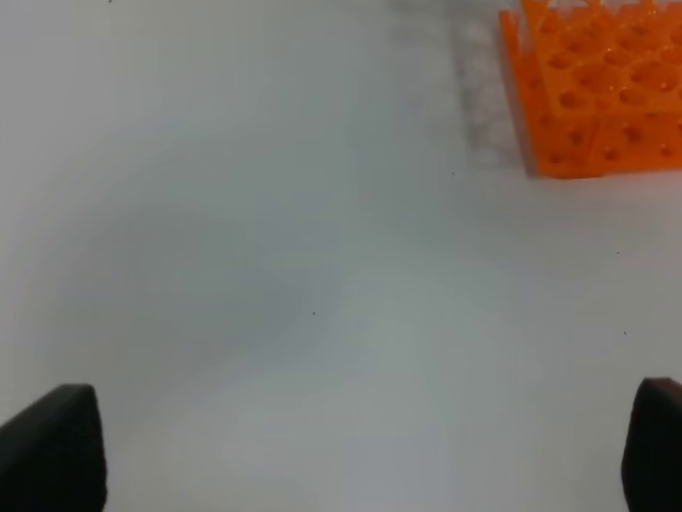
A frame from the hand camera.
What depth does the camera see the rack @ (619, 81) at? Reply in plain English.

The depth is 45.1 centimeters.

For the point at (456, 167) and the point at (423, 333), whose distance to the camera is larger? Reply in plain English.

The point at (456, 167) is more distant.

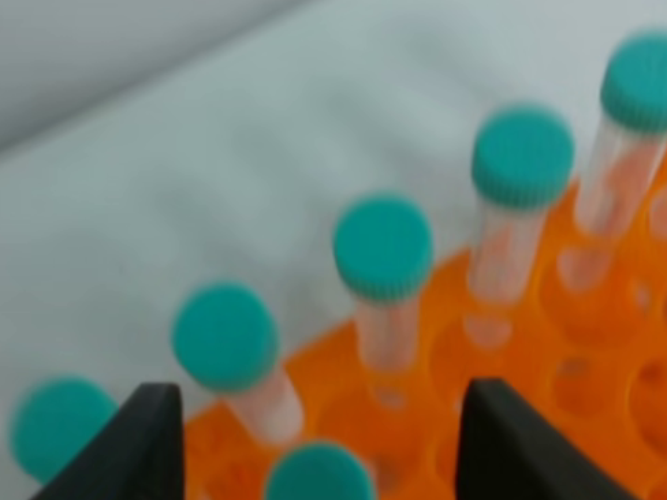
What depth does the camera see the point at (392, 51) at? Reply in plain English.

The depth is 34.0 centimeters.

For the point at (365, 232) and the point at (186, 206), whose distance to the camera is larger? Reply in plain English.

The point at (186, 206) is more distant.

